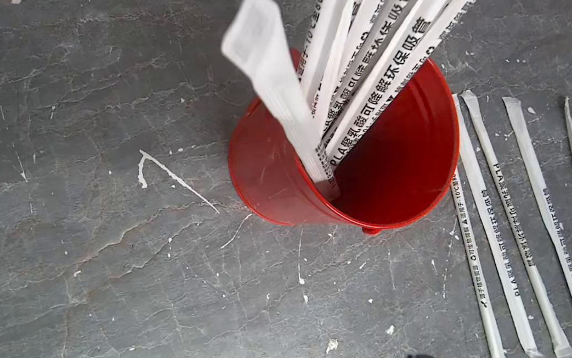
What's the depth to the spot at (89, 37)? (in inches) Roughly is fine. Depth: 9 inches.
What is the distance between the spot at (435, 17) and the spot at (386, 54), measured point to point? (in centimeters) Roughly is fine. That's roughly 2 centimeters.
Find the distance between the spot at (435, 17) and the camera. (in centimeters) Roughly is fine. The camera is 14 centimeters from the spot at (435, 17).
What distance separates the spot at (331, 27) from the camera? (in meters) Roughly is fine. The depth is 0.14 meters.
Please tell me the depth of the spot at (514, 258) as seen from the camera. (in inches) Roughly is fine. The camera is 14 inches from the spot at (514, 258).
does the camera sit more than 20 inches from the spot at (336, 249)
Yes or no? no
